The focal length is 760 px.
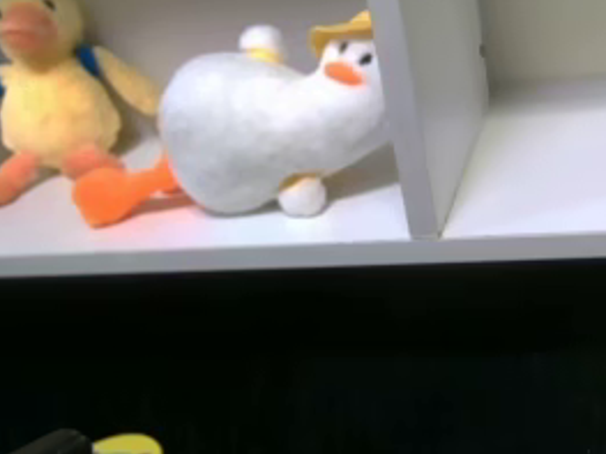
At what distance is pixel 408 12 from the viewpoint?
286 millimetres

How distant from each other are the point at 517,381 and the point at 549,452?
0.05 metres

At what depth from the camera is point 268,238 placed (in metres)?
0.35

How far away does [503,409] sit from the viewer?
33.8 cm

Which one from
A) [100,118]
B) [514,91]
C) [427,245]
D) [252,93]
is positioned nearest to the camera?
[427,245]

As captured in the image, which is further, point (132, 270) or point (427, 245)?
point (132, 270)

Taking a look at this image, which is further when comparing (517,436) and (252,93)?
(252,93)

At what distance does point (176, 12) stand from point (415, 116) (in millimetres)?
244

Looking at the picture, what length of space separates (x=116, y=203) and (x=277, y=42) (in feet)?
0.38

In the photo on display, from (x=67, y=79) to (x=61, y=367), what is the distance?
0.17 meters

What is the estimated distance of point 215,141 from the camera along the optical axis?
357mm

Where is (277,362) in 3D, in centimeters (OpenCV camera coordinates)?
(-1.1, 7.3, 41.5)

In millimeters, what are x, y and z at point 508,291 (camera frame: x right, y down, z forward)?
(116, 37, 416)

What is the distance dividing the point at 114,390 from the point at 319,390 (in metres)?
0.12

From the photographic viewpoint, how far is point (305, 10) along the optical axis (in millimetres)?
458

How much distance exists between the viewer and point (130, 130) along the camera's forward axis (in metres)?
0.50

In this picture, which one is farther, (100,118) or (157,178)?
(100,118)

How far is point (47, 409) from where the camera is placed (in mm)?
434

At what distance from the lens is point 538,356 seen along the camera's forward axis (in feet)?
1.19

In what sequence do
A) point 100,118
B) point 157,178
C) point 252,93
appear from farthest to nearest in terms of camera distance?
1. point 100,118
2. point 157,178
3. point 252,93

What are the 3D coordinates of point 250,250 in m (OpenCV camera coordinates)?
(-0.022, 0.010, 0.350)

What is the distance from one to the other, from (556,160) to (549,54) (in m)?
0.12

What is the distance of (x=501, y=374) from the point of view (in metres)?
0.36
